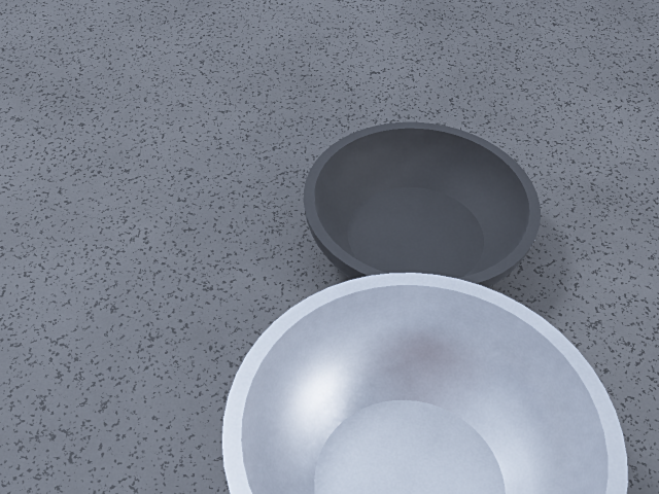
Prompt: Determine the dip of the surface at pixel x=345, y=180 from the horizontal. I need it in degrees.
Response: 51

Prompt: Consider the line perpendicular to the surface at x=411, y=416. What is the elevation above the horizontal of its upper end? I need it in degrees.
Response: 90

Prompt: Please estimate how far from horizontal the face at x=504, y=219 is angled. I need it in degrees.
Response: 48

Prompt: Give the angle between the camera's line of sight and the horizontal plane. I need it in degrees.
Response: 48

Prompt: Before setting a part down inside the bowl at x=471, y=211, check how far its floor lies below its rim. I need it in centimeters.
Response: 2.0

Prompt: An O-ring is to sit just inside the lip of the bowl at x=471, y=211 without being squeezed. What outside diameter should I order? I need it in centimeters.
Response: 7.7

